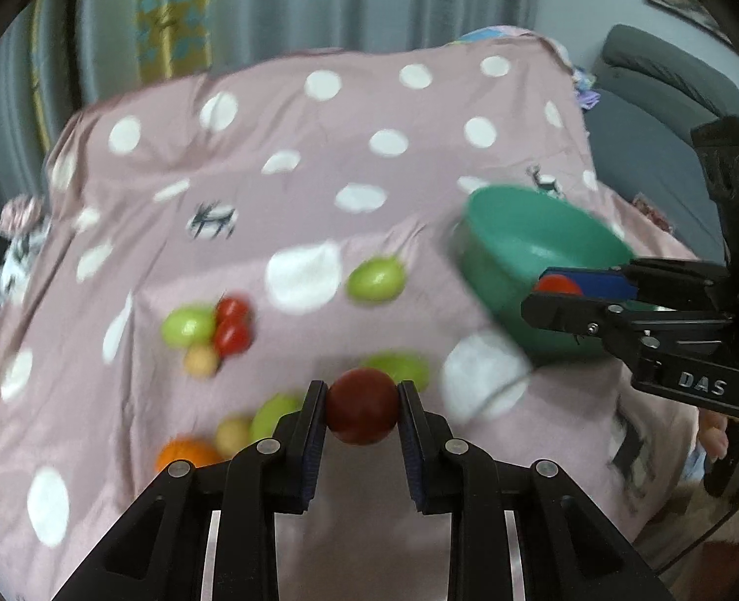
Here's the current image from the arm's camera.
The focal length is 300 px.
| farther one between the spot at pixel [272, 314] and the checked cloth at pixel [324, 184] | Not in frame. |
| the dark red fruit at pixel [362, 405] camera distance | 10.0 centimeters. |
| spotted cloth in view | True. |
